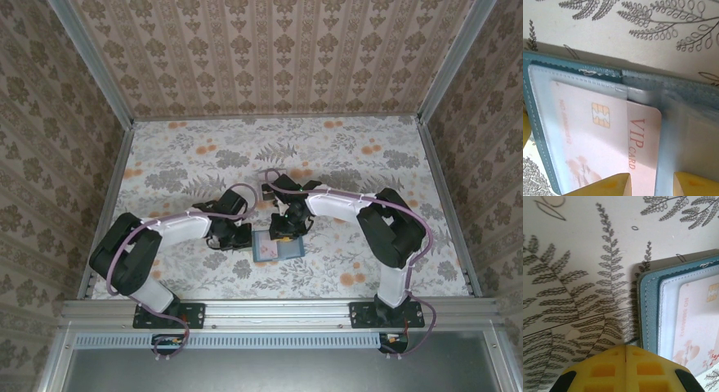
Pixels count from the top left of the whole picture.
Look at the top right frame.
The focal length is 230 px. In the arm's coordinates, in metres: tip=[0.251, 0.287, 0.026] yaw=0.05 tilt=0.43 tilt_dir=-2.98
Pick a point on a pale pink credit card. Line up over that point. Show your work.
Pale pink credit card: at (602, 131)
Spot straight below the gripper: (660, 168)
Error right in the picture ≈ -0.028 m
Error up in the picture ≈ 0.012 m
Picture right, in the arm's axes = (cos(yaw), sin(yaw)) = (cos(0.05), sin(0.05)) = (0.999, 0.050)
Picture up, in the arm's axes = (-sin(yaw), cos(yaw)) = (-0.050, 0.999)
Move = error right × picture right + error up × picture up = -0.028 × (0.999, 0.050) + 0.012 × (-0.050, 0.999) = (-0.029, 0.011) m
Goal = tip + move = (0.251, 0.287) + (-0.029, 0.011) = (0.222, 0.298) m
Length of the move = √((-0.029)² + 0.011²) = 0.031 m
Lined up already (within 0.02 m)? 0.031 ≥ 0.02, so no
